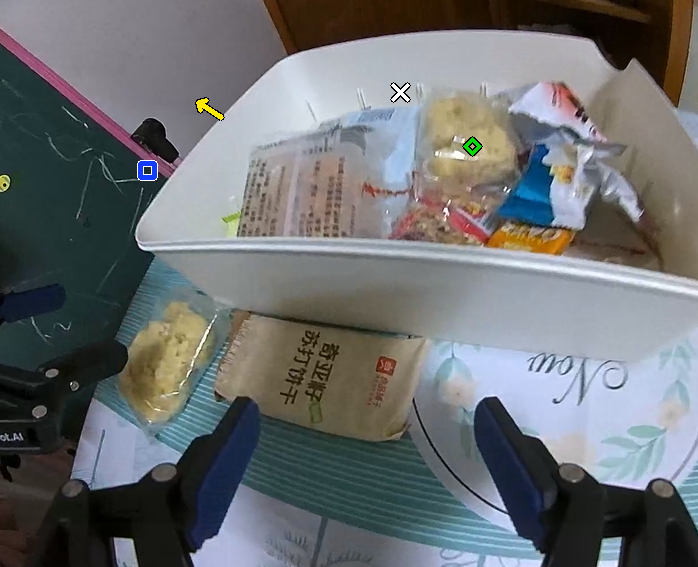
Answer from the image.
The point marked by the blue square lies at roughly 520 millimetres from the camera.
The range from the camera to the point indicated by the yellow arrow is 911 millimetres.
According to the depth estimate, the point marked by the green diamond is 186 millimetres from the camera.
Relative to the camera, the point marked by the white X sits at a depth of 291 millimetres.
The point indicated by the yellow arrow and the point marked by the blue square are 547 millimetres apart.
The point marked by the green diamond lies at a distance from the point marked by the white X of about 145 millimetres.
